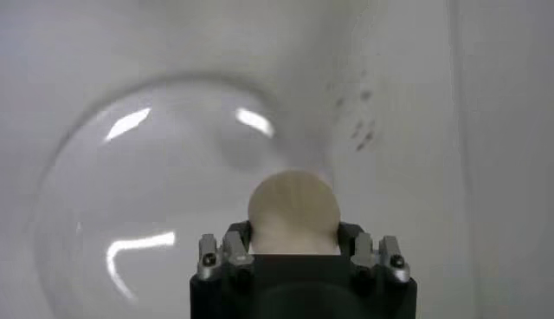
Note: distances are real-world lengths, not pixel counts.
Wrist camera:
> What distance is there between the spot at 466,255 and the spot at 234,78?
38.9 centimetres.
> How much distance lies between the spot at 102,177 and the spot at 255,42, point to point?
23.4 centimetres.
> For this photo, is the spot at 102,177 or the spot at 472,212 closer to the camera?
The spot at 102,177.
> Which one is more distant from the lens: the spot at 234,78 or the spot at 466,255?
The spot at 466,255.
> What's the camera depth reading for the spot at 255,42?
34.1 centimetres.
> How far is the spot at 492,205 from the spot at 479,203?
1.7 centimetres.
